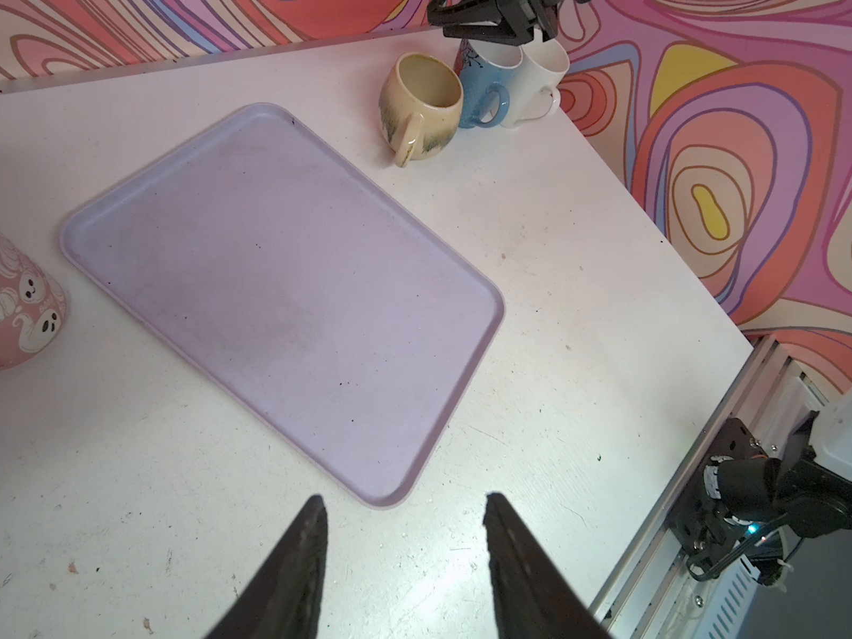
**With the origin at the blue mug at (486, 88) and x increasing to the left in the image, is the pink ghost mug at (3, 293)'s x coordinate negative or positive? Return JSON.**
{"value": "positive"}

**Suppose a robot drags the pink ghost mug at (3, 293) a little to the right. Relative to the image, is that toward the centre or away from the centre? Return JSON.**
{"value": "toward the centre"}

